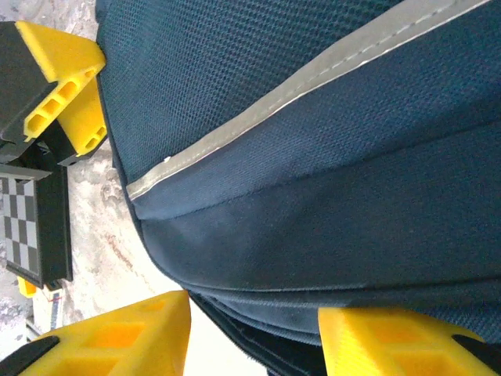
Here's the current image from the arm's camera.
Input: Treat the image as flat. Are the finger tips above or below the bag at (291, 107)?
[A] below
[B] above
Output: A
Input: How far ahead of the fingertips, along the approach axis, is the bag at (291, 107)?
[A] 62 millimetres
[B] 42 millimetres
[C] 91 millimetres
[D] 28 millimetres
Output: D
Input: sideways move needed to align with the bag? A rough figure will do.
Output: right by 12 millimetres
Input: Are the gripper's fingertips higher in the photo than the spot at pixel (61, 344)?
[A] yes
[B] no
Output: A
